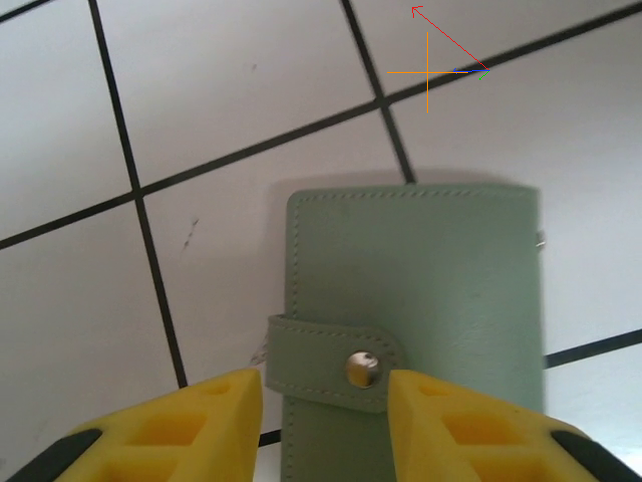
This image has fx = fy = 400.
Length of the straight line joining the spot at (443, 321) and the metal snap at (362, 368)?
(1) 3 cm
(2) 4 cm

(1)

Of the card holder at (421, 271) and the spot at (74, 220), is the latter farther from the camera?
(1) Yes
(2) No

(1)

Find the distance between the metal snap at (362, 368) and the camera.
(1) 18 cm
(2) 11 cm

(2)

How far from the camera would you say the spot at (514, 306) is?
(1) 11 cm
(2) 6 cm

(1)

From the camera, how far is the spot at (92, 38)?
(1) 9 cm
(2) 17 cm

(2)

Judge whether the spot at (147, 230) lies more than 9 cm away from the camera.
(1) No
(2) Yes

(2)

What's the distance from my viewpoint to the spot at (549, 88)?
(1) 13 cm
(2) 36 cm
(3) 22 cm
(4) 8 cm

(1)

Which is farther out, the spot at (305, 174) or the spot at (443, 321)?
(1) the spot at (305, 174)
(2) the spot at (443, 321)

(1)

